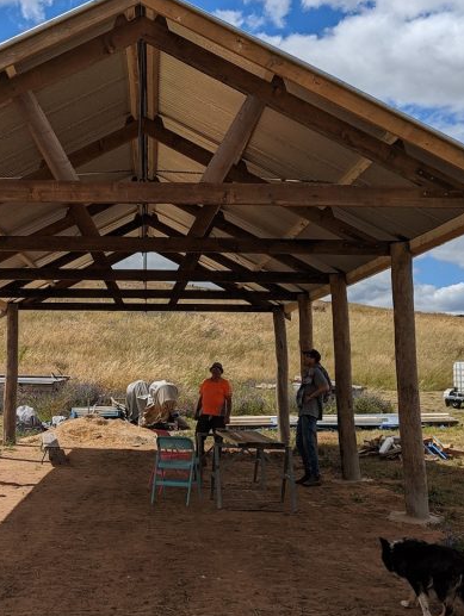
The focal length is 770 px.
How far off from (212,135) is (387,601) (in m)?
5.66

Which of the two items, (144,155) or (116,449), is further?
(116,449)

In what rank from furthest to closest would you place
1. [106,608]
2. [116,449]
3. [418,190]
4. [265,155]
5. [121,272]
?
[116,449] → [121,272] → [265,155] → [418,190] → [106,608]

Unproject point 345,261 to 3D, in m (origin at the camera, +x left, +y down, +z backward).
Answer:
(-1.71, -0.74, -12.00)

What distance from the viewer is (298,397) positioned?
39.2 ft

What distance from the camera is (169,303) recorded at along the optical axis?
1719 cm

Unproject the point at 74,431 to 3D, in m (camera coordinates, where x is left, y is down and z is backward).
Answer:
(3.70, 2.88, -17.97)

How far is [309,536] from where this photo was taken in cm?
859

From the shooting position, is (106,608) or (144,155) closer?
(106,608)

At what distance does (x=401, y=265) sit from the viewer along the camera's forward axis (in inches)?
396

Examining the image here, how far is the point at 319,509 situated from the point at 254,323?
33.9 metres

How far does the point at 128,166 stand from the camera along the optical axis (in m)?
12.2

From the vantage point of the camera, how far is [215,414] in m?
12.0

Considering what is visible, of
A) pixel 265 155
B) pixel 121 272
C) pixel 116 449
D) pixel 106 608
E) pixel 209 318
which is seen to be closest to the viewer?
pixel 106 608

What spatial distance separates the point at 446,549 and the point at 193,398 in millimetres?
20740

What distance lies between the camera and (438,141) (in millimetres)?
6446

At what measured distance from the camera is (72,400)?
24305mm

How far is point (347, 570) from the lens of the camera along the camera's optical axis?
23.6 ft

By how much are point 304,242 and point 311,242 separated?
9cm

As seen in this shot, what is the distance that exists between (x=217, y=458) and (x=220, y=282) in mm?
4608

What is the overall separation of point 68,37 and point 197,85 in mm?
2014

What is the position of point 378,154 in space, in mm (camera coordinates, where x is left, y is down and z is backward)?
(-1334, -1422, -7134)

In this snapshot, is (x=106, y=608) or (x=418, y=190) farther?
(x=418, y=190)
